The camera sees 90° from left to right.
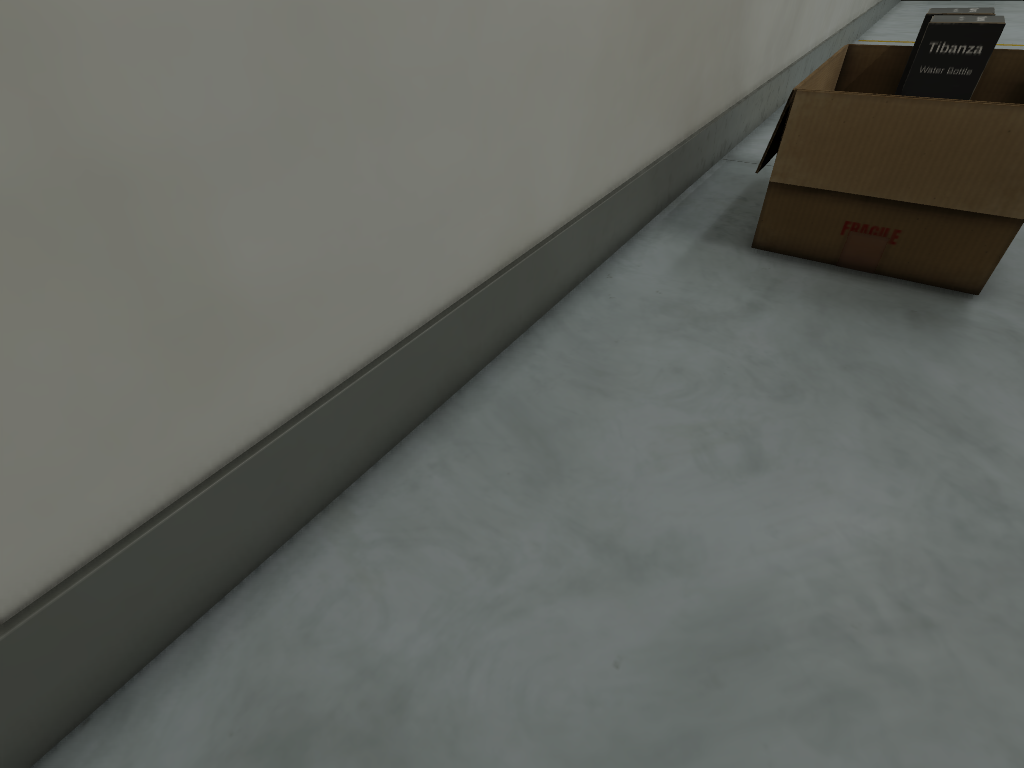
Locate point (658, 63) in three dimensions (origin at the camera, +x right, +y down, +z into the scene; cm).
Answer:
(20.9, -45.7, 73.0)

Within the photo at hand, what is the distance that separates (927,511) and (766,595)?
0.569 ft

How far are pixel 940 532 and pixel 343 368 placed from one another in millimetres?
504

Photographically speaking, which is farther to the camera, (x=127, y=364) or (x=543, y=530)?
(x=543, y=530)

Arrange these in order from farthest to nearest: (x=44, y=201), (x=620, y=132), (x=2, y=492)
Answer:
(x=620, y=132)
(x=2, y=492)
(x=44, y=201)

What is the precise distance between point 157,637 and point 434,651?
0.19 metres

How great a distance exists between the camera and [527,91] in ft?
1.66

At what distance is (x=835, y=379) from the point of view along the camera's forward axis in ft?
1.83

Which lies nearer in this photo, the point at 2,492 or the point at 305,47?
the point at 2,492

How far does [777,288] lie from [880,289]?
0.439 feet

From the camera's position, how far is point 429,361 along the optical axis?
50.8 centimetres

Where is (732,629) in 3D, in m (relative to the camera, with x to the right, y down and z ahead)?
(0.155, 0.173, 0.361)

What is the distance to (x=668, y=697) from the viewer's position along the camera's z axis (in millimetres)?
330

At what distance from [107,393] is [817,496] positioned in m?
0.52

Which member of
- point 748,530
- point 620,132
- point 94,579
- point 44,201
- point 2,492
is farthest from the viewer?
point 620,132

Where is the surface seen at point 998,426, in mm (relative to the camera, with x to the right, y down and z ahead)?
(472, 41, 496)

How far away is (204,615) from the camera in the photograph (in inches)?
15.15

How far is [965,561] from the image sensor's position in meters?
0.39

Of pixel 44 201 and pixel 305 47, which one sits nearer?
pixel 44 201

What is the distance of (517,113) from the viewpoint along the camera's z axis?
50.5 cm

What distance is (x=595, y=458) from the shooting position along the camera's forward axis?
487 millimetres

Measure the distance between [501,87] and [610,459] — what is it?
0.36 m

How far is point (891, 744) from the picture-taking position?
306mm
